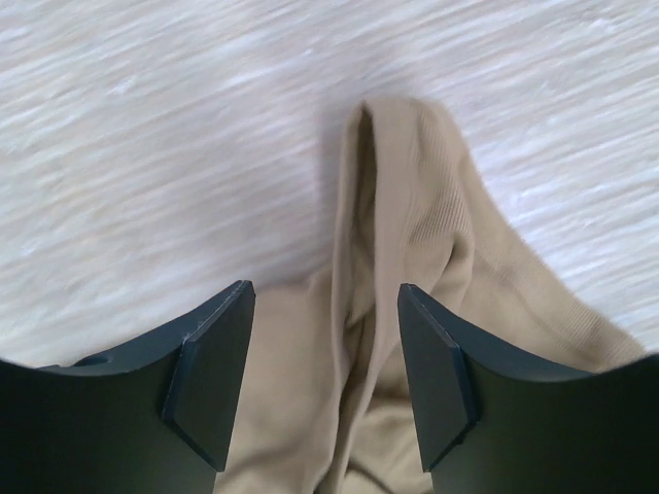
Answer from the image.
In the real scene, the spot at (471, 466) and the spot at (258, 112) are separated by 19 cm, point to point.
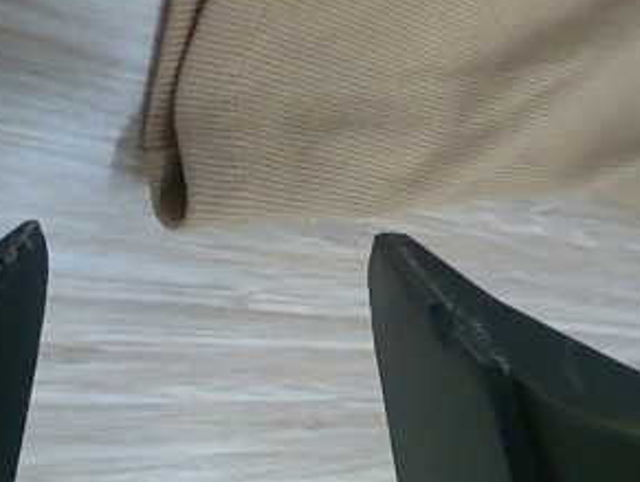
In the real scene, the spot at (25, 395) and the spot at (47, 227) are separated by 6 cm, point to point.
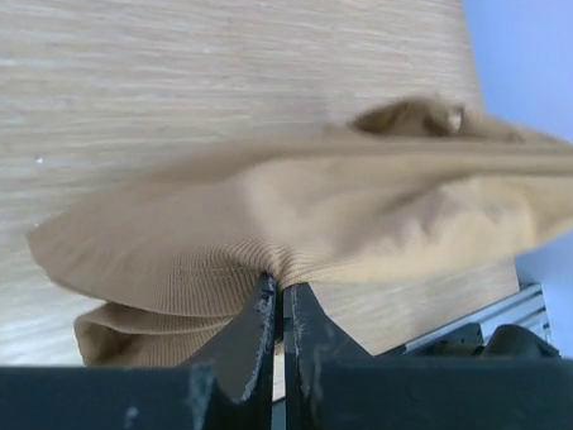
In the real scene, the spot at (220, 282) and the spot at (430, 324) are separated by 58 cm, point to point.
